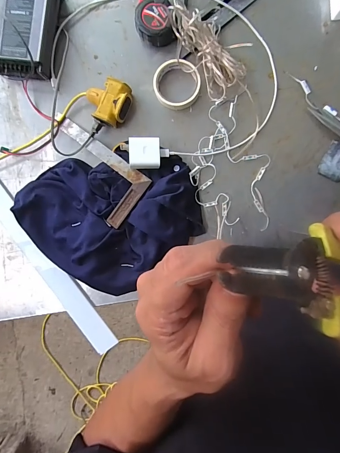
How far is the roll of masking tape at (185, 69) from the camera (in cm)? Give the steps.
Endpoints: (176, 59), (176, 110)
Actual span ≈ 9.8 cm
Span in pixels = 110 - 59 = 51 px
Focal length ≈ 290 px
Distance = focal length × actual span / span in pixels = 290 × 9.8 / 51 = 55.7 cm
